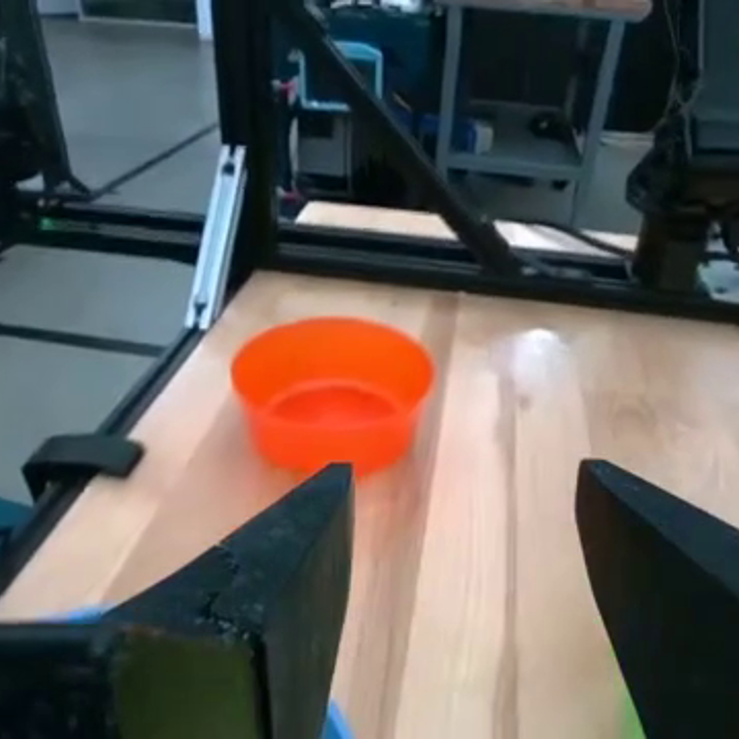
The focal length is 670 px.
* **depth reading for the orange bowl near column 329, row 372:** 43cm.
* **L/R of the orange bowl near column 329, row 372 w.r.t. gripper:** Left.
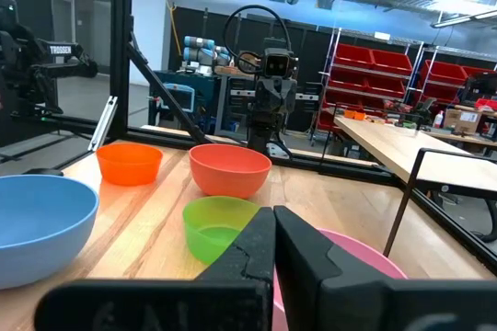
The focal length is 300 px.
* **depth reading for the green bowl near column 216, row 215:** 43cm.
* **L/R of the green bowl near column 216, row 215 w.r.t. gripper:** Left.
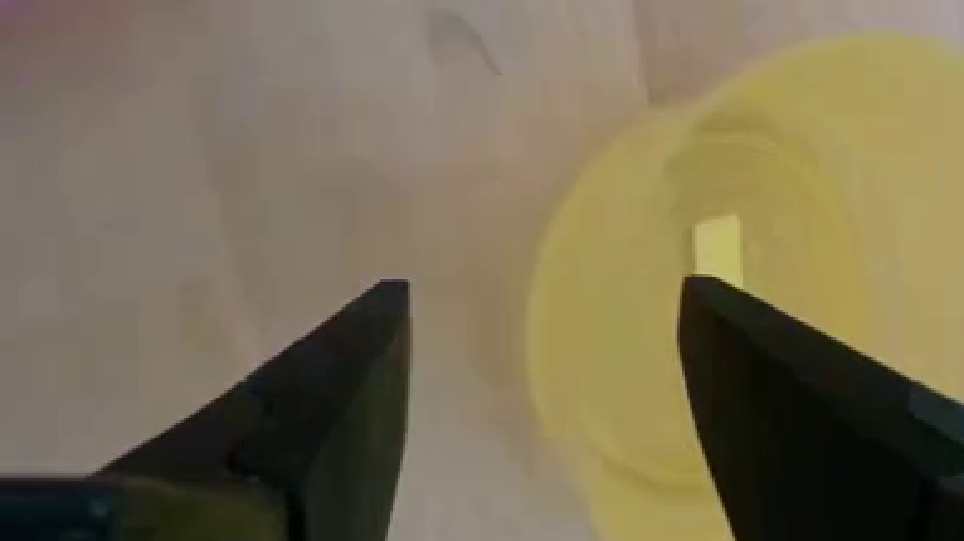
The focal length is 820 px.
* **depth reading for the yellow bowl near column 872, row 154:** 18cm.
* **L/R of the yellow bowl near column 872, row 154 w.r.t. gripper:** Right.
